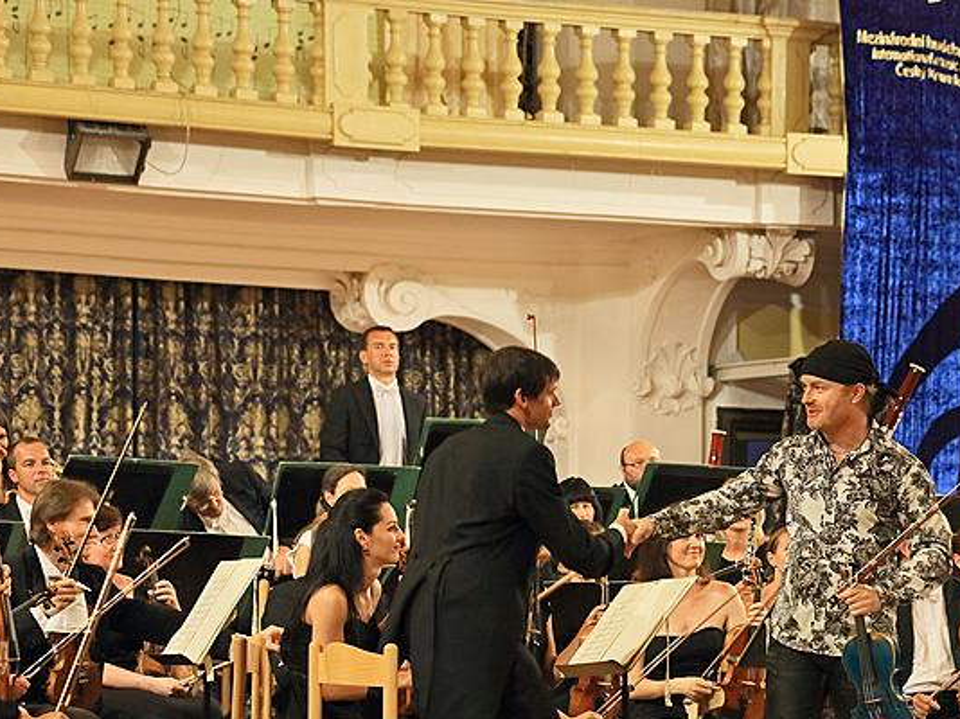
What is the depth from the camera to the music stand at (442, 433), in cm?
1263.0
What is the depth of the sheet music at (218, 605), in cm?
937.4
